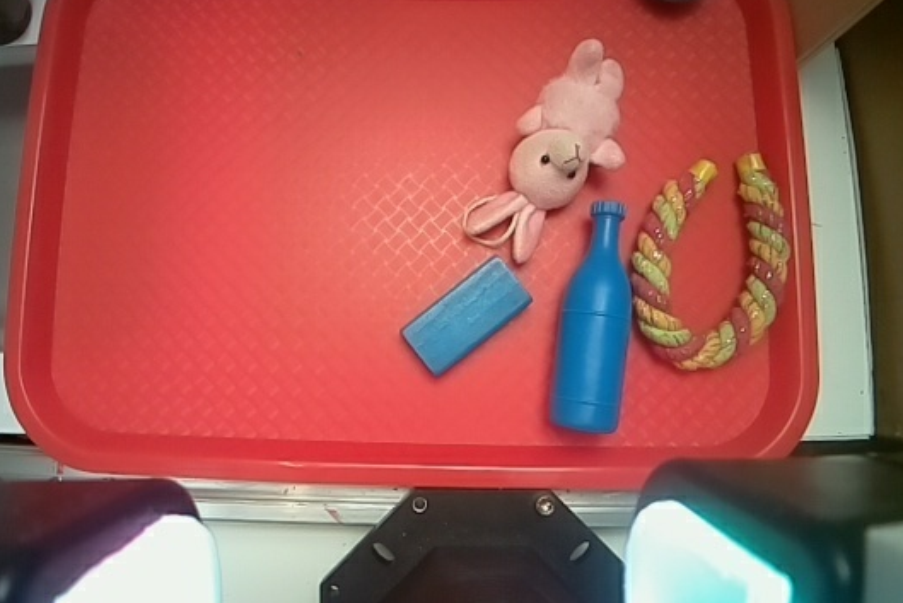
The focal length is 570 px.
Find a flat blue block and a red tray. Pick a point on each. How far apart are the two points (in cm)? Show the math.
Flat blue block: at (465, 316), depth ~ 27.9 cm
Red tray: at (224, 236), depth ~ 30.3 cm
Offset in the image plane ~ 13.4 cm
Depth offset = 30.3 - 27.9 = 2.4 cm
Straight-line distance = sqrt(offset in the image plane**2 + depth offset**2) = sqrt(13.4**2 + 2.4**2) = 13.6 cm
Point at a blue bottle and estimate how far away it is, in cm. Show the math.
Location: (593, 320)
Opposite edges: (581, 430), (611, 202)
Size in the image = sqrt((611 - 581)**2 + (430 - 202)**2) = 230 px
Real size ~ 11.1 cm
Distance = focal length * real size / size in the image = 570 * 11.1 / 230 = 27.5 cm
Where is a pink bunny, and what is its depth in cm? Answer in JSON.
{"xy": [559, 151], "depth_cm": 27.1}
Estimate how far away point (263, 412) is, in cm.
29.3
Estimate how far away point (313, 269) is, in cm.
29.9
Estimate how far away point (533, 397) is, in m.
0.287
